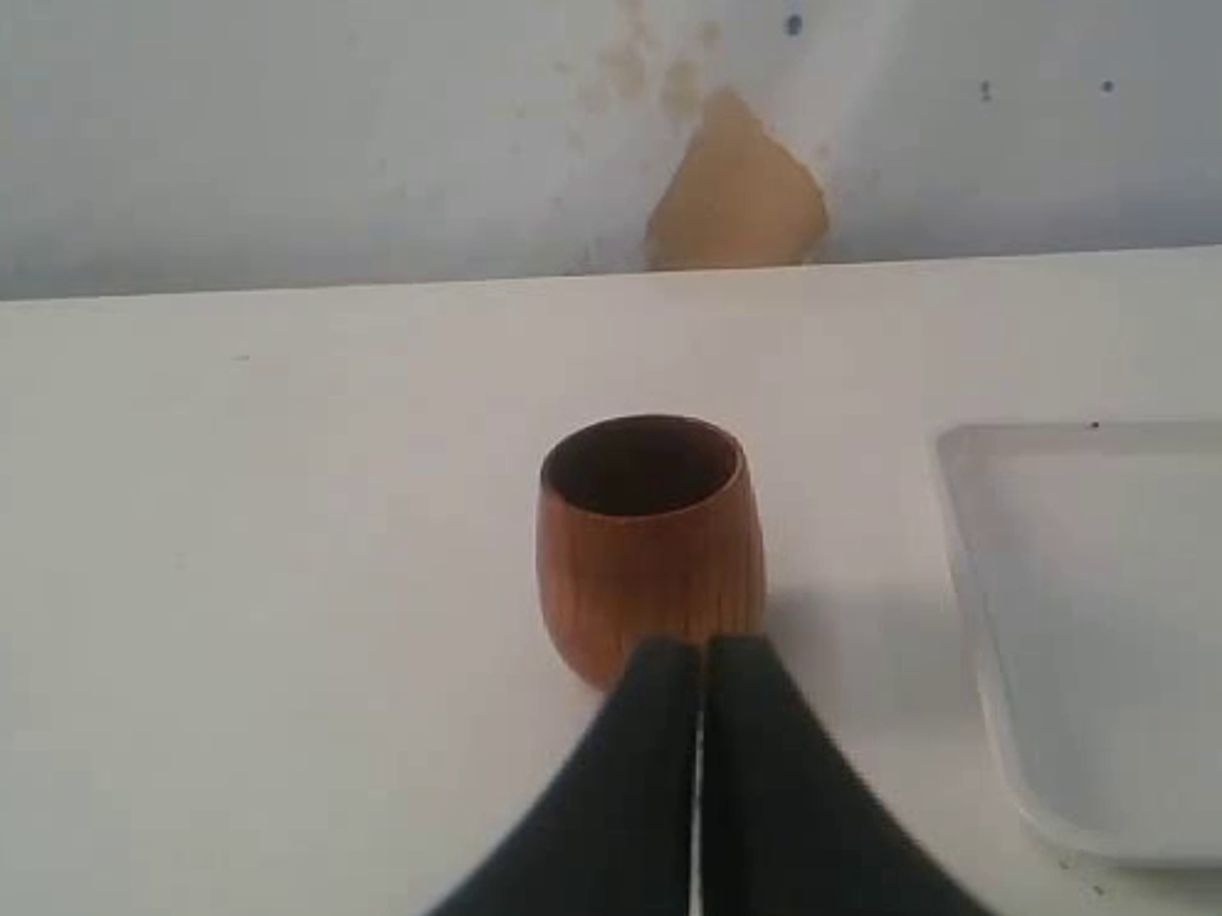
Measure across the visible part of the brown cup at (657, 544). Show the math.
Real span ~ 7.3 cm
Edge pixels: (535, 569), (758, 524)
Span in pixels = sqrt((758 - 535)**2 + (569 - 524)**2) = 227 px
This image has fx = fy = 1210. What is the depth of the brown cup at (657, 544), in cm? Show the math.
Distance from the camera = focal length * real span / span in pixels = 1210 * 7.3 / 227 = 38.9 cm
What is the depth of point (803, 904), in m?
0.071
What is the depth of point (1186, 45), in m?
0.726
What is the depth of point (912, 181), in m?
0.770
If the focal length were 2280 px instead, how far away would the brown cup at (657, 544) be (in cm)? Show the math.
Distance from the camera = focal length * real span / span in pixels = 2280 * 7.3 / 227 = 73.3 cm
